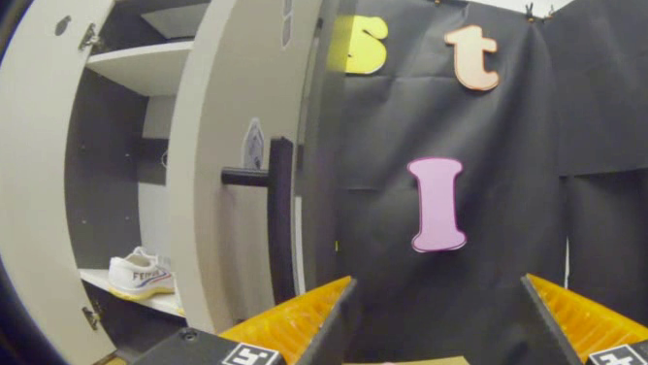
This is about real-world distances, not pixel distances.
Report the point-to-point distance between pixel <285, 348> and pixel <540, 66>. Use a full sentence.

Measured in 3D, the distance from pixel <285, 348> to pixel <540, 66> is 121.7 cm.

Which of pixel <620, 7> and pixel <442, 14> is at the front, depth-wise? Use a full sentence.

Measured from the camera, the closer of pixel <620, 7> and pixel <442, 14> is pixel <620, 7>.

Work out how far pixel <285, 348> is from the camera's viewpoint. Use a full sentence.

From where the picture was taken, pixel <285, 348> is about 9.6 cm away.

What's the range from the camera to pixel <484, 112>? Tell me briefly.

By my estimate, pixel <484, 112> is 86.3 cm from the camera.

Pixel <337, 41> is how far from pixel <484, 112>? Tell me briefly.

From pixel <484, 112> to pixel <337, 41> it is 64.9 cm.

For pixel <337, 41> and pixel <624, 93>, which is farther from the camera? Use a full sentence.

Checking pixel <337, 41> against pixel <624, 93>, the farther from the camera turns out to be pixel <624, 93>.

